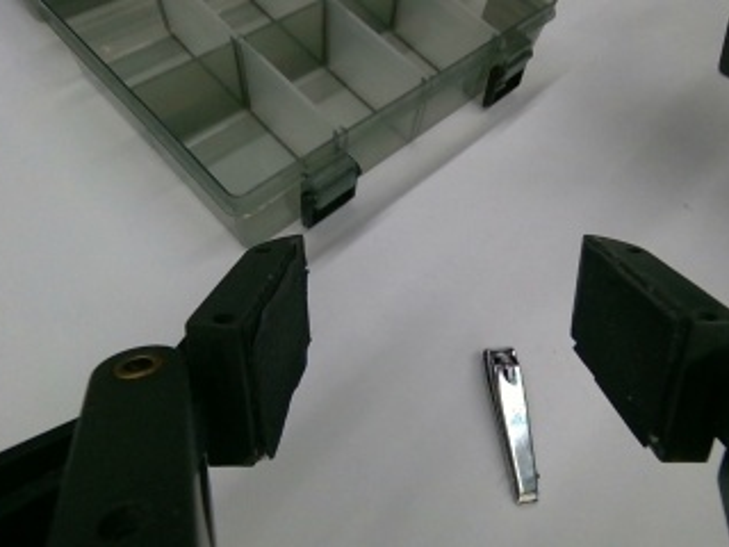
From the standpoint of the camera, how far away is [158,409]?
0.06 metres

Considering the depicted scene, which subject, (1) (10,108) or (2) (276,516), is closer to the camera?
(2) (276,516)

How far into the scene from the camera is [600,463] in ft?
0.60

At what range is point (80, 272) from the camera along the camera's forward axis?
0.20 m

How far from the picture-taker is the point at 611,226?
23.2 cm

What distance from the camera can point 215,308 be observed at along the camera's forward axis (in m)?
0.08

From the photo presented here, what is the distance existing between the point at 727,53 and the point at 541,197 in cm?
9.4

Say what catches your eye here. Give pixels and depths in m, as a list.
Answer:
- nail clipper (511, 425): 0.183 m

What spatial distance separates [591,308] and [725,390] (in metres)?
0.03

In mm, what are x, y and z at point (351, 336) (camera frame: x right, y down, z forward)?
(-4, 25, 198)

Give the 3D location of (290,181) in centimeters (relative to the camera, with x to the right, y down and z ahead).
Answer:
(-2.6, -3.4, 18.4)

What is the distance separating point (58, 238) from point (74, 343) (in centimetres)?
4.6

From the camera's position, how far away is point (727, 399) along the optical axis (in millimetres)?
71

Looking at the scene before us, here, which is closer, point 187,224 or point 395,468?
point 395,468

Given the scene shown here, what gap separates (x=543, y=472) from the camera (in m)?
0.18

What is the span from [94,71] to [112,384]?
0.18 metres

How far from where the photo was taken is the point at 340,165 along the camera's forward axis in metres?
0.19

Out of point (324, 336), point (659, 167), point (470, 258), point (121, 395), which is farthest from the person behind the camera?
point (659, 167)
